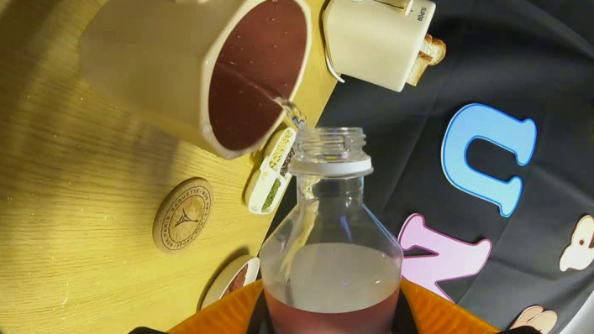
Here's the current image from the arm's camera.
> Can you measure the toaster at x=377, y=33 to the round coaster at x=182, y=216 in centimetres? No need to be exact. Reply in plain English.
That's roughly 34 centimeters.
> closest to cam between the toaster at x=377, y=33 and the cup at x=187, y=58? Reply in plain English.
That's the cup.
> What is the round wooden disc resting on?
The round disc is on the wooden table.
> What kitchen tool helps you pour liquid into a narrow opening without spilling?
A funnel
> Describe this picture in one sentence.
A gripper holds a clear bottle partly filled with liquid near a tipped cup with a reddish-brown inside, with a wooden surface and a dark backdrop with letter shapes behind them.
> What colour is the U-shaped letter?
Light blue
